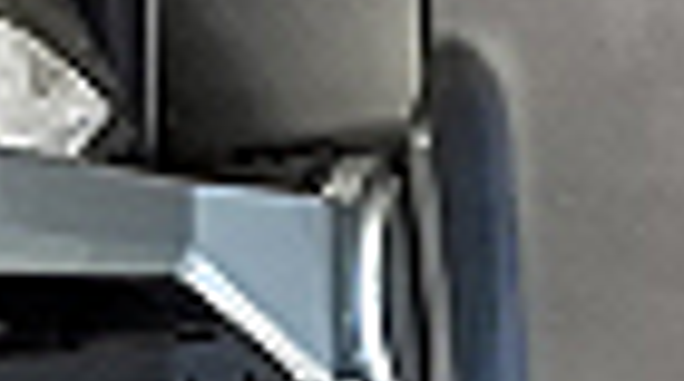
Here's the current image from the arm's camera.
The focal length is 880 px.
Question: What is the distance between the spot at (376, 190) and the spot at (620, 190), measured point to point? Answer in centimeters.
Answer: approx. 10.7 cm

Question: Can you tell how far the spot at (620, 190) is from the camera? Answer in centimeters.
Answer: approx. 38.2 cm

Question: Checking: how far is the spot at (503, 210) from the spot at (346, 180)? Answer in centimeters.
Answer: approx. 7.7 cm

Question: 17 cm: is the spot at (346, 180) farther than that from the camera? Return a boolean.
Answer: true

